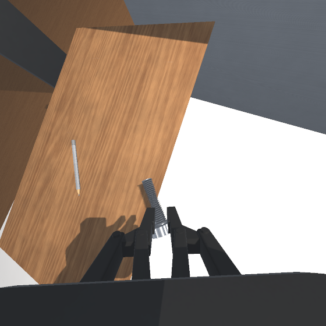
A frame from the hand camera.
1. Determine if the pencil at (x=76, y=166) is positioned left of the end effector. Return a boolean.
true
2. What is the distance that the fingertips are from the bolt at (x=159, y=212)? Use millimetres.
About 113 millimetres from the bolt at (x=159, y=212).
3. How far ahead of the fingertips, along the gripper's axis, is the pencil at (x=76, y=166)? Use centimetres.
I'd say 20.7 centimetres.
